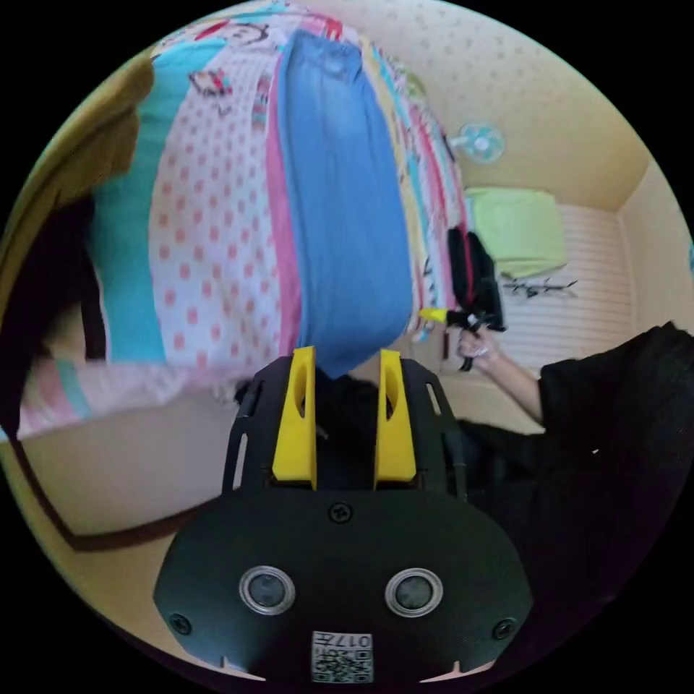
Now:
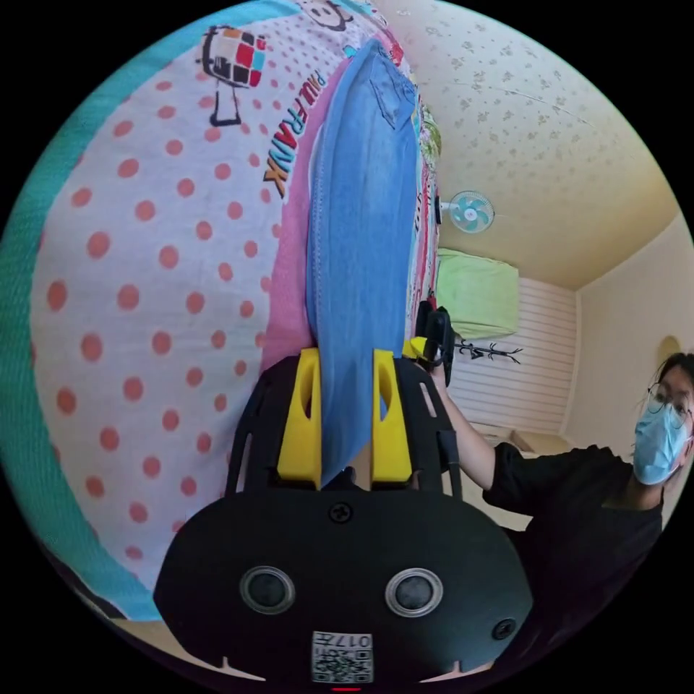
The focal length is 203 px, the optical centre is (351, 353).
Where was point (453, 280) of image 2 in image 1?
[490, 217]
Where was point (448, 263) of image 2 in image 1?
[482, 201]
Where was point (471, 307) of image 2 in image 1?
[516, 243]
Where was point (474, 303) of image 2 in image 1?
[518, 238]
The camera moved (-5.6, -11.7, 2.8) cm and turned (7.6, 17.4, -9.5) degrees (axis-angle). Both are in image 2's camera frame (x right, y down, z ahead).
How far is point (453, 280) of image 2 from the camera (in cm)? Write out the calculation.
Match in image 1: (490, 217)
Lens distortion: too large to triangulate
Estimated depth ≈ 188.3 cm
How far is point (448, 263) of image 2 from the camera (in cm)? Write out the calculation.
Match in image 1: (482, 201)
Lens distortion: too large to triangulate
Estimated depth ≈ 188.1 cm
